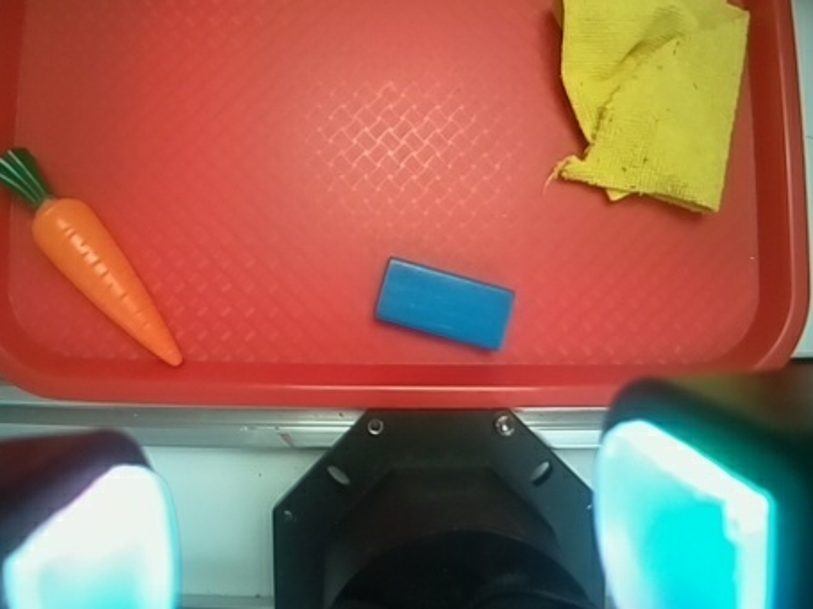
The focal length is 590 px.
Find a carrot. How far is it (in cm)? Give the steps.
Pixel: (99, 270)
Edge pixels: (67, 280), (112, 239)
Apparent size = sqrt((112 - 67)**2 + (280 - 239)**2) = 61 px
Real size ~ 2.8 cm
Depth = focal length * real size / apparent size = 590 * 2.8 / 61 = 27.1 cm
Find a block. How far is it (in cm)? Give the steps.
Pixel: (442, 304)
Edge pixels: (382, 288), (507, 323)
Apparent size = sqrt((507 - 382)**2 + (323 - 288)**2) = 130 px
Real size ~ 6.0 cm
Depth = focal length * real size / apparent size = 590 * 6.0 / 130 = 27.2 cm
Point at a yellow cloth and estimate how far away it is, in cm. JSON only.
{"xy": [654, 81], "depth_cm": 26.8}
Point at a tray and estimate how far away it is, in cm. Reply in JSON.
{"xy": [386, 374], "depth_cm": 27.5}
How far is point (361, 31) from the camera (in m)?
0.289
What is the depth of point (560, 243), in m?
0.285
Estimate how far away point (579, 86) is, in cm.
27.4
